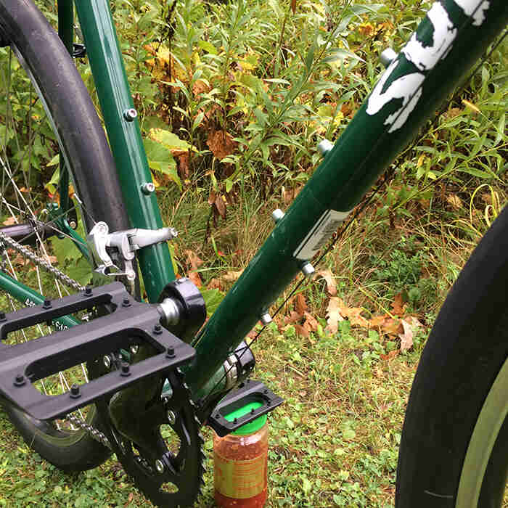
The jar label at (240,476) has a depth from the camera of 1.39 m.
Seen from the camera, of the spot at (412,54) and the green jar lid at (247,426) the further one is the green jar lid at (247,426).
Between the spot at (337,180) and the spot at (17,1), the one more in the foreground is the spot at (337,180).
